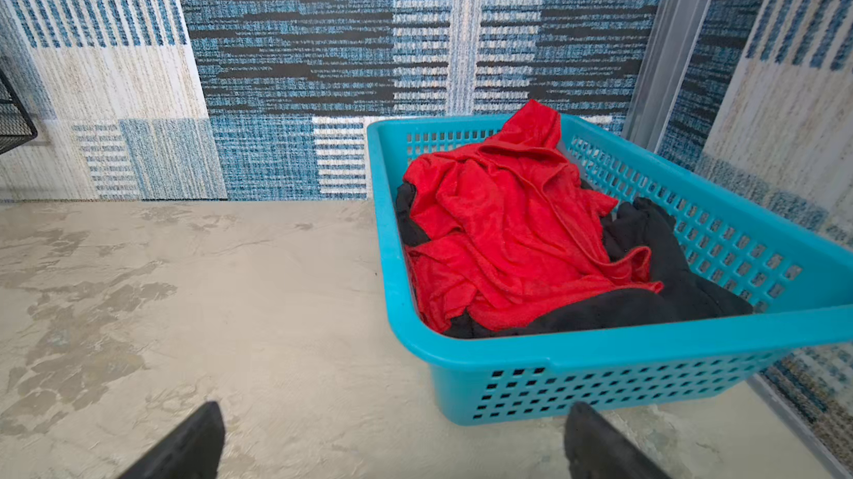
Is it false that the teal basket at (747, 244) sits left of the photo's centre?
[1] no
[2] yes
[2] yes

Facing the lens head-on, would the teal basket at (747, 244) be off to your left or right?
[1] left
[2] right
[1] left

